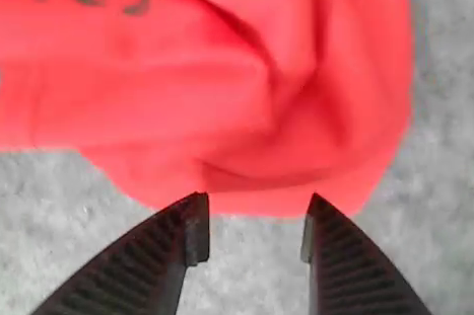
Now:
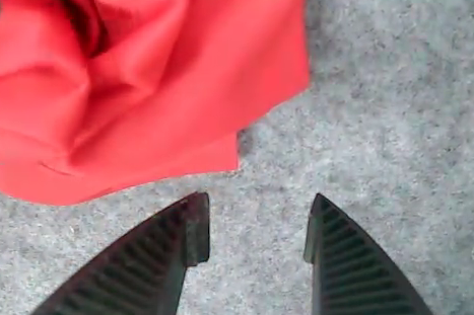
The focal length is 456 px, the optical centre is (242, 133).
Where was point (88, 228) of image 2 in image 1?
[104, 209]
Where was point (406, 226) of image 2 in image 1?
[458, 220]
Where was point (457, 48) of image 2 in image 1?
out of view
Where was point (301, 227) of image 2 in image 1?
hidden
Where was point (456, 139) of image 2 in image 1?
out of view
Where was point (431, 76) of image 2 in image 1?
out of view
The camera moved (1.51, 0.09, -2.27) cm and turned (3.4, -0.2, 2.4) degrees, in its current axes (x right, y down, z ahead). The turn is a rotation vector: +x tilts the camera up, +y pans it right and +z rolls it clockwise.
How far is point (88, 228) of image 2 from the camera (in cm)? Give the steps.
In image 1: (104, 209)
Lens distortion: small
With the camera's turn undone = (104, 209) rotated by (-3.4, 0.2, -2.4) degrees = (108, 243)
Shift in x = 108 - 88 = 20 px
Pixels from centre = 108 - 242 = -134 px
Depth = (focal length * move right - pixels from centre * move ahead) / shift = (456 * 1.51 - (-134) * (-2.27)) / 20 = (688.56 - 304.18) / 20 = 384.38 / 20 = 19.2 cm
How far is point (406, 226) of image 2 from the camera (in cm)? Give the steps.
In image 1: (458, 220)
Lens distortion: small
With the camera's turn undone = (458, 220) rotated by (-3.4, 0.2, -2.4) degrees = (467, 239)
Shift in x = 467 - 406 = 61 px
Pixels from centre = 467 - 242 = 225 px
Depth = (focal length * move right - pixels from centre * move ahead) / shift = (456 * 1.51 - 225 * (-2.27)) / 61 = (688.56 - (-510.75)) / 61 = 1199.31 / 61 = 19.7 cm
